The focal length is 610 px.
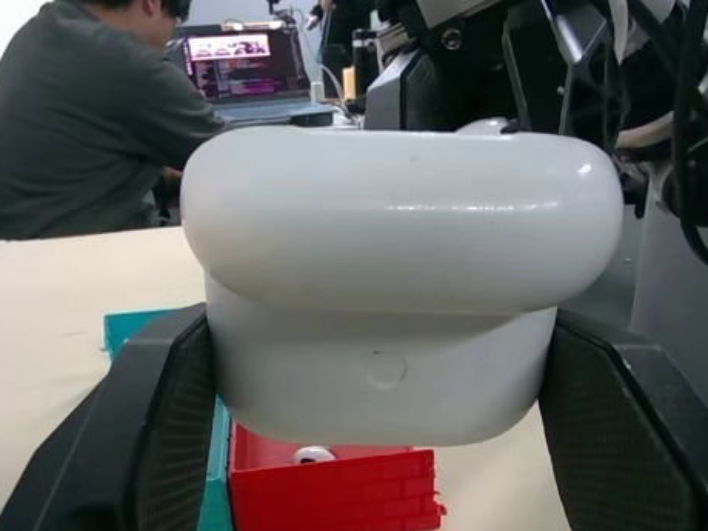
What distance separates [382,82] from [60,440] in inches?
5.17

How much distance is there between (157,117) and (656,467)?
94.9 cm

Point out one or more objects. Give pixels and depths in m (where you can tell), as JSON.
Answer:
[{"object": "person", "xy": [97, 116], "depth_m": 0.901}, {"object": "laptop", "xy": [247, 68]}]

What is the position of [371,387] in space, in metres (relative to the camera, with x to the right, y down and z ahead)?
(0.002, 0.017, 0.086)

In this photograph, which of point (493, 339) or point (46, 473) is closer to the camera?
point (46, 473)

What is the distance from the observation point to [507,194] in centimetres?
7.2

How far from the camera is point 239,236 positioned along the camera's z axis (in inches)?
2.86

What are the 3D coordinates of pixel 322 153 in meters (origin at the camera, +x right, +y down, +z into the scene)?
(-0.004, -0.014, 0.076)

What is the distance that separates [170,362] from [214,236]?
0.055ft

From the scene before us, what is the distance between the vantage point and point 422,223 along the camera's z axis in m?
0.071

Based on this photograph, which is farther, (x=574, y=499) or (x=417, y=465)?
(x=417, y=465)

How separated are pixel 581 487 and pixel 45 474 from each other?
0.213 feet

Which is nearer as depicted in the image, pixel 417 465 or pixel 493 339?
pixel 493 339

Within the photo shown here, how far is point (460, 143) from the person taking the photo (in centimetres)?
7.7

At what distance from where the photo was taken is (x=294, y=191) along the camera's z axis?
7.2 centimetres

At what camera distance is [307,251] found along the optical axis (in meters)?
0.072

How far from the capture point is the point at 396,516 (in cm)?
21.2

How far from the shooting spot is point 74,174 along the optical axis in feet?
2.962
